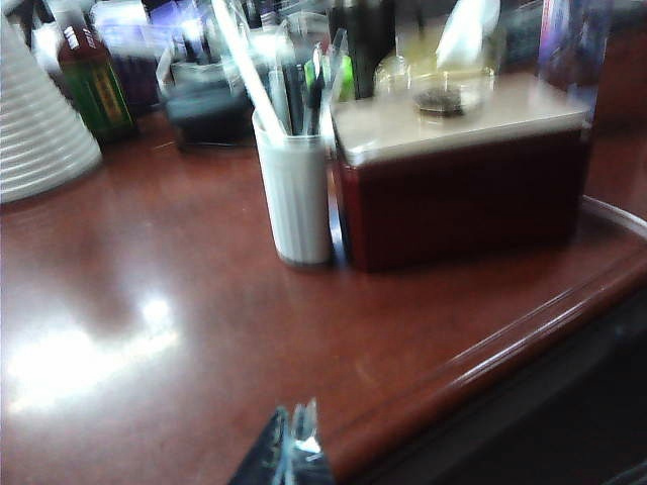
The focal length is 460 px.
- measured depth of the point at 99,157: 567 mm
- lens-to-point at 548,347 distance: 261 mm
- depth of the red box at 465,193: 294 mm
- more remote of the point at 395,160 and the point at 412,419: the point at 395,160
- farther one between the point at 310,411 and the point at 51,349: the point at 51,349
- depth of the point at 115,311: 325 mm
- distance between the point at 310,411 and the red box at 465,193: 163 mm
